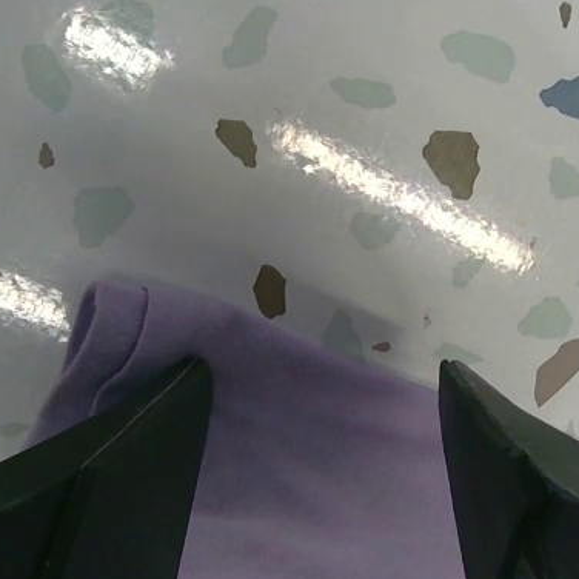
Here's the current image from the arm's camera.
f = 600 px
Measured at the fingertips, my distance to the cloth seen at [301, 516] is 5cm.
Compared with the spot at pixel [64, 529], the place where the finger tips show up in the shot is higher.
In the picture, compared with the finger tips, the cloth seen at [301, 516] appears lower.
